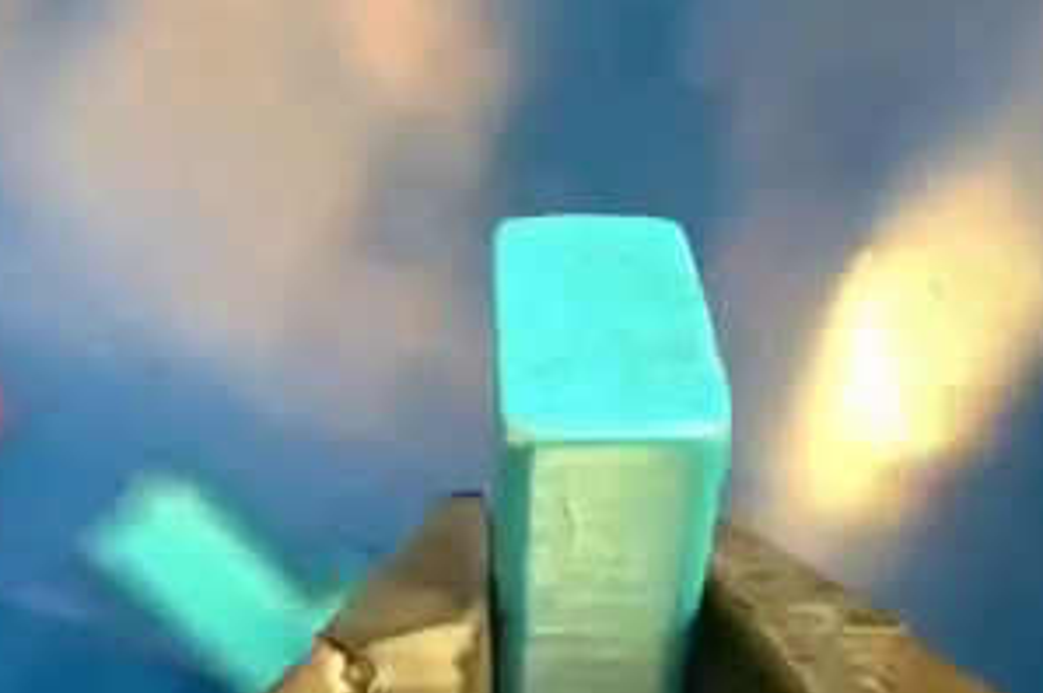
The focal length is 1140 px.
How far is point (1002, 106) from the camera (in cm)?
22.7
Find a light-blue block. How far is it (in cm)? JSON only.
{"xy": [600, 519], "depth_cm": 7.6}
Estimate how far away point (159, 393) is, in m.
0.260
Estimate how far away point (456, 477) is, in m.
0.257
